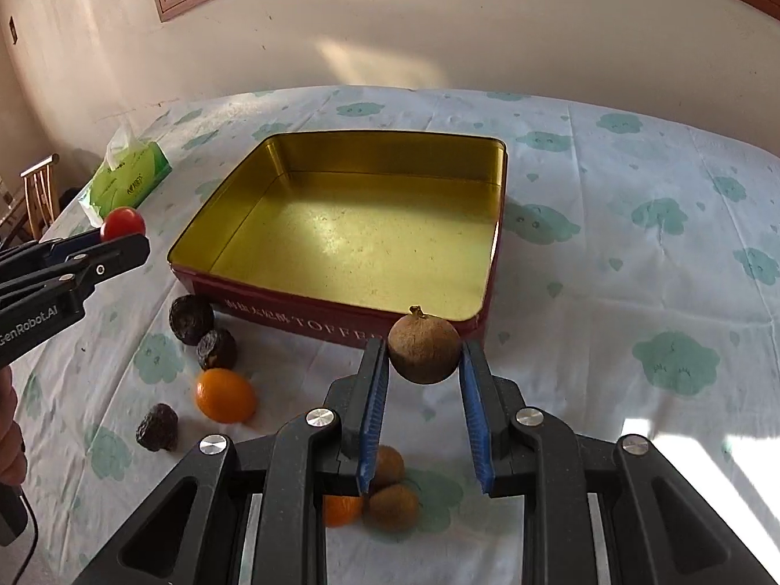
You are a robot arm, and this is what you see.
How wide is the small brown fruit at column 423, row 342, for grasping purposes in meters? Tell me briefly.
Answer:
Maybe 0.025 m.
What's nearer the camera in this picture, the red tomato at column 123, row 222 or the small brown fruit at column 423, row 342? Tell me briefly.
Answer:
the small brown fruit
